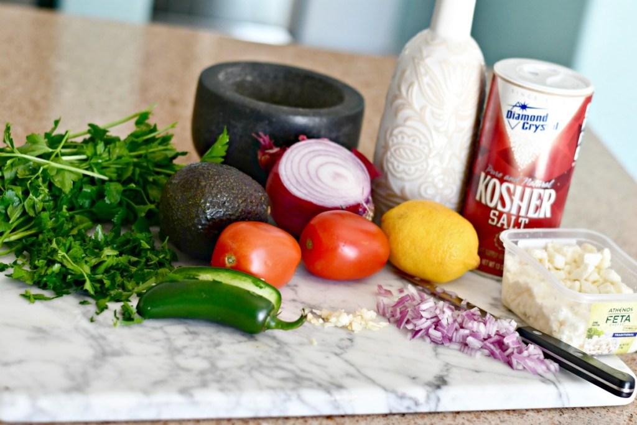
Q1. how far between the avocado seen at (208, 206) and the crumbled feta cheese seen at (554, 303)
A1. From the avocado seen at (208, 206) to the crumbled feta cheese seen at (554, 303) it is 22.4 centimeters.

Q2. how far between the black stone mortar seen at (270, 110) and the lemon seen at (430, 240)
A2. From the black stone mortar seen at (270, 110) to the lemon seen at (430, 240) it is 14.1 centimeters.

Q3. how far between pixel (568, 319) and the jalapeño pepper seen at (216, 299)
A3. From pixel (568, 319) to the jalapeño pepper seen at (216, 299) it is 21.5 centimeters.

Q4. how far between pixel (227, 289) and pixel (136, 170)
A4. From pixel (227, 289) to pixel (136, 170) it is 14.9 centimeters.

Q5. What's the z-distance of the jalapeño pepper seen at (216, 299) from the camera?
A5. Measured from the camera, the jalapeño pepper seen at (216, 299) is 68.5 centimeters away.

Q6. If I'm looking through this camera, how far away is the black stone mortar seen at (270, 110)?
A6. The black stone mortar seen at (270, 110) is at a depth of 80.4 centimeters.

